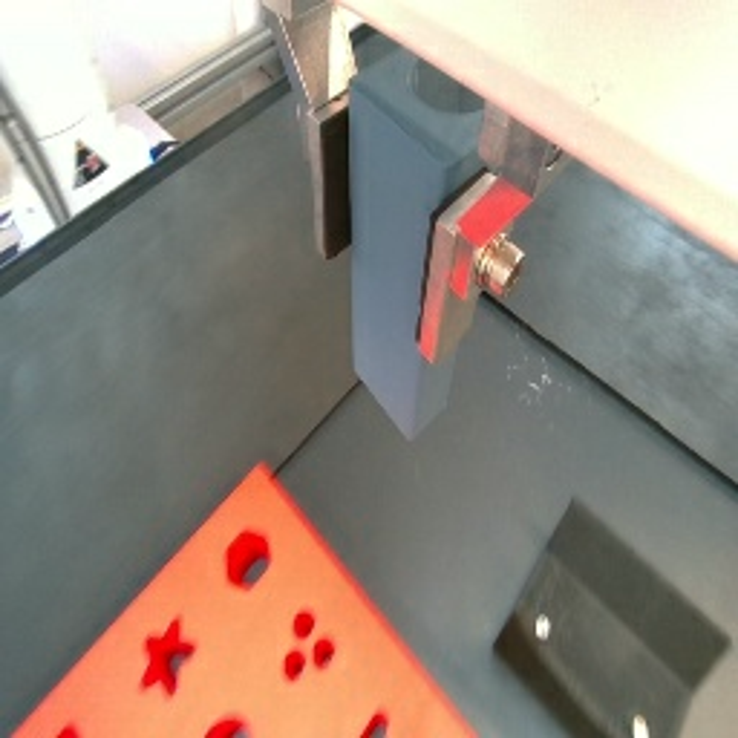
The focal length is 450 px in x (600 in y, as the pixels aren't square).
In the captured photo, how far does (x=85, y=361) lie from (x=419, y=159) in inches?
12.30

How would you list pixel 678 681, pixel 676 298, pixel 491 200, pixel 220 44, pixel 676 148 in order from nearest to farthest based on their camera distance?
1. pixel 676 148
2. pixel 491 200
3. pixel 678 681
4. pixel 676 298
5. pixel 220 44

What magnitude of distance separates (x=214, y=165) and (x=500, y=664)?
0.38 metres

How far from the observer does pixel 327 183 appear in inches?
5.63

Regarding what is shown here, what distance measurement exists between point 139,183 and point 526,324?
38.6cm

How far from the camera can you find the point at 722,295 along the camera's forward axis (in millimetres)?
390

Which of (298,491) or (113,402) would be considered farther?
(298,491)

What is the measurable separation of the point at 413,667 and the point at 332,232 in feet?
0.77

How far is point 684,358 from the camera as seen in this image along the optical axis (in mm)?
404

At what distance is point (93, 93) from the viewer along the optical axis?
1.445ft

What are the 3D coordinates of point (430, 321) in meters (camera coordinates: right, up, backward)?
(0.021, 0.011, -0.135)

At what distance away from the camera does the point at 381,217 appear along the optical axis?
0.468 ft

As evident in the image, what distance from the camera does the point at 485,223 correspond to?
109 millimetres

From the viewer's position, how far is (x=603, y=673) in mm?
328

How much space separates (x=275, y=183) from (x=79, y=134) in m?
0.21

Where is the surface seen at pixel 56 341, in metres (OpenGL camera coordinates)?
(-0.222, 0.017, -0.326)

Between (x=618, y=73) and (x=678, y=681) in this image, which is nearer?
(x=618, y=73)

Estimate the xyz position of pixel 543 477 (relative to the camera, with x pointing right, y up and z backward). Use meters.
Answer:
(0.166, -0.071, -0.407)

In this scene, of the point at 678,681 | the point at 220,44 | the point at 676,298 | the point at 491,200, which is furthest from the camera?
the point at 220,44

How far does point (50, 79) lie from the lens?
0.40 meters

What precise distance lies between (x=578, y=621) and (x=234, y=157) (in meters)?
0.40

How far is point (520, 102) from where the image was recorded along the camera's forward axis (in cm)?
7.2

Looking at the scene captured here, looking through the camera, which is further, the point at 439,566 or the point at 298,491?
the point at 298,491
